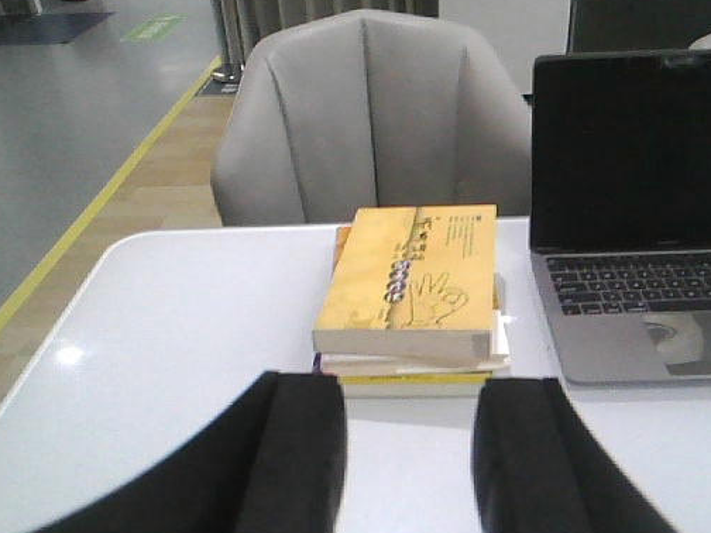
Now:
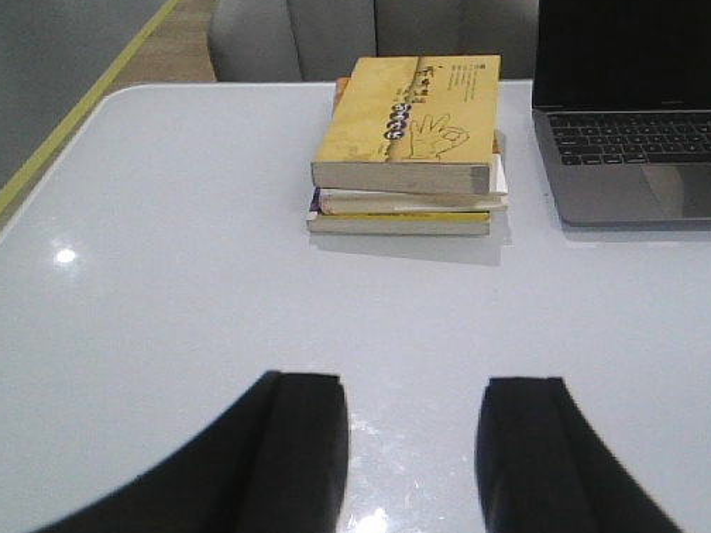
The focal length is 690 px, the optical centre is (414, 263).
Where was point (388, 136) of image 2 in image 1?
[388, 298]
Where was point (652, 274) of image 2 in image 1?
[660, 441]
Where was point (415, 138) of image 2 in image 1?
[415, 301]
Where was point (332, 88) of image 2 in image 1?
[332, 233]
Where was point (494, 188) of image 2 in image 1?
[496, 350]
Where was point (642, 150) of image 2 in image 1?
[642, 297]
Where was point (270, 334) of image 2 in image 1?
hidden
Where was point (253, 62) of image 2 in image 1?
[256, 197]
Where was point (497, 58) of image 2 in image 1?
[493, 208]
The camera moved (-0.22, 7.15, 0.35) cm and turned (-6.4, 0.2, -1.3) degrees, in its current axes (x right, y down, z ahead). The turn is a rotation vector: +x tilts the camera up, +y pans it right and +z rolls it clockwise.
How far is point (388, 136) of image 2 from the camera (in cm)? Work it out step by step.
In image 1: (388, 298)
Lens distortion: small
With the camera's turn undone = (388, 298) rotated by (6.4, -0.2, 1.3) degrees = (386, 220)
Disparity in y = 220 − 136 = 84 px
Pixels from centre = 220 − 263 = -43 px
Depth = (focal length × move down − pixels from centre × move ahead) ÷ disparity = (690 × 7.15 − (-43) × 0.35) ÷ 84 = (4933.5 − (-15.05)) ÷ 84 = 4948.55 ÷ 84 = 58.9 cm
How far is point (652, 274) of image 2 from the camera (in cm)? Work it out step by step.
In image 1: (660, 441)
Lens distortion: small
With the camera's turn undone = (660, 441) rotated by (6.4, -0.2, 1.3) degrees = (649, 366)
Disparity in y = 366 − 274 = 92 px
Pixels from centre = 366 − 263 = 103 px
Depth = (focal length × move down − pixels from centre × move ahead) ÷ disparity = (690 × 7.15 − 103 × 0.35) ÷ 92 = (4933.5 − 36.05) ÷ 92 = 4897.45 ÷ 92 = 53.2 cm
